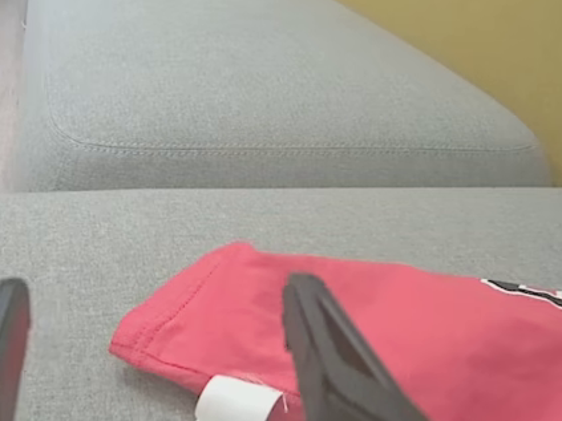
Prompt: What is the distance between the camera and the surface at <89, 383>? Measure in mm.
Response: approximately 262mm

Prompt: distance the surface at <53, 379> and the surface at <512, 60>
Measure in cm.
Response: approximately 77.3cm

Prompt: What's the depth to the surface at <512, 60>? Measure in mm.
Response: approximately 884mm

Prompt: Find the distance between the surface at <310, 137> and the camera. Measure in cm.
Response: approximately 65.8cm

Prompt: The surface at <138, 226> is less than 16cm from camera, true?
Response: no

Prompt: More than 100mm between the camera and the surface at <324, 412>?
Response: no

